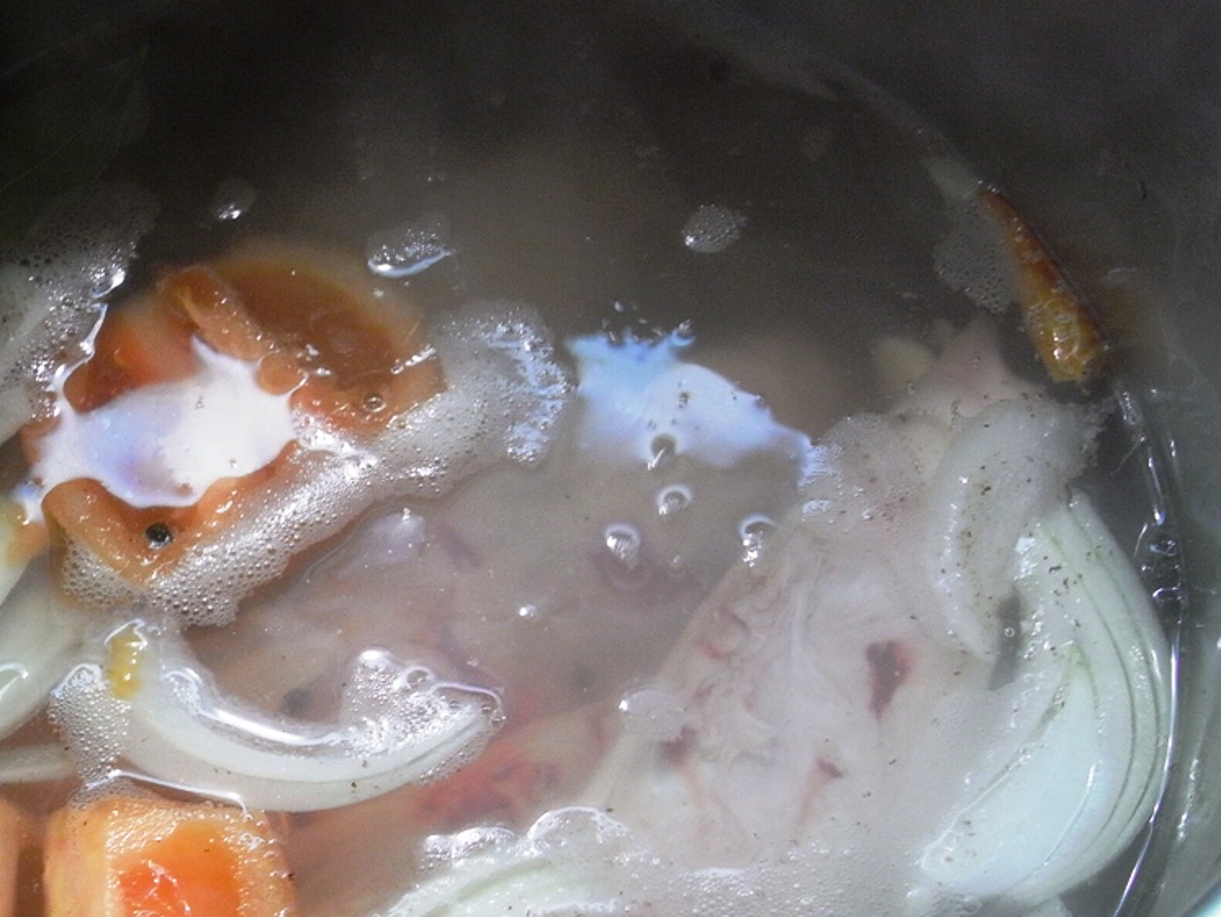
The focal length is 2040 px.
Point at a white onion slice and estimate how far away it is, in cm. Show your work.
Position in the image: (267, 742)
Edge pixels: (53, 722), (485, 739)
Size in the image = √((485 − 53)² + (739 − 722)²) = 432 px
Real size ≈ 6.1 cm
Distance = focal length × real size / size in the image = 2040 × 6.1 / 432 = 28.8 cm
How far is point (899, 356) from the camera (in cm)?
31.0
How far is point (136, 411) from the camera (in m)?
0.301
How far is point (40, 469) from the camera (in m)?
0.299
